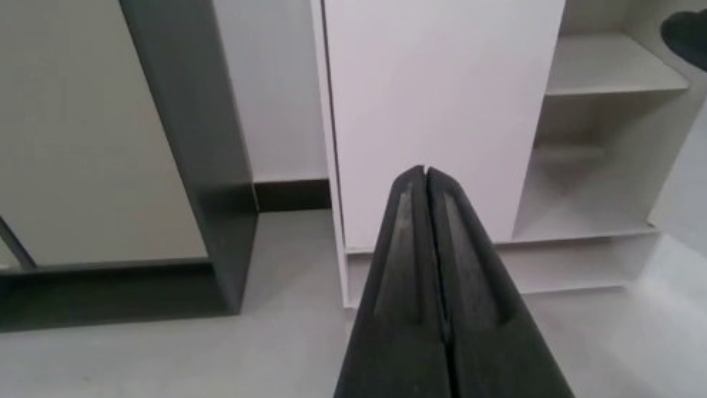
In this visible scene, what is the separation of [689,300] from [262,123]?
0.698 m

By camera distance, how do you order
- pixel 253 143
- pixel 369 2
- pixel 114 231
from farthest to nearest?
pixel 253 143
pixel 114 231
pixel 369 2

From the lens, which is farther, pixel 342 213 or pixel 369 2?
pixel 342 213

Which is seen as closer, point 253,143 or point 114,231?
point 114,231

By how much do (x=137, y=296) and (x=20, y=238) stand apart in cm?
16.9

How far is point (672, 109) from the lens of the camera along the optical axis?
541 mm

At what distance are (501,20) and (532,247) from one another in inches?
15.80

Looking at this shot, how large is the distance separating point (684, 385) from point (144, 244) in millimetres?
695

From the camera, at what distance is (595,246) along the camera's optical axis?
691mm

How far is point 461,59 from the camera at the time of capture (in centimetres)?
43.2

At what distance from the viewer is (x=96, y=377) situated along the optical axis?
2.008 ft

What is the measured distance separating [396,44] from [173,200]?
298 mm

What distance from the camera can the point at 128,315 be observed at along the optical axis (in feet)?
2.169

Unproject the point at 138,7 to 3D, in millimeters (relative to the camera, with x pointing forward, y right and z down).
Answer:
(413, -183, -164)

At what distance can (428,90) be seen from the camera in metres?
0.452

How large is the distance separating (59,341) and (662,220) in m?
0.820

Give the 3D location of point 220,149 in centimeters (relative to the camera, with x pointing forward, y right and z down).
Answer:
(63.7, -17.6, -6.7)

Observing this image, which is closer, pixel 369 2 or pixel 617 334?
pixel 369 2

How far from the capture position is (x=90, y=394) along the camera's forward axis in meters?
0.594

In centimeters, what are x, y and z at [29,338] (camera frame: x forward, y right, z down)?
(66.4, -44.2, 19.2)

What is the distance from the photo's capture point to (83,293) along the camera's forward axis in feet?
2.254

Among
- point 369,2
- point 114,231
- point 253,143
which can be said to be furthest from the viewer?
point 253,143

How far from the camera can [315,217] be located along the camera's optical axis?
0.829 meters
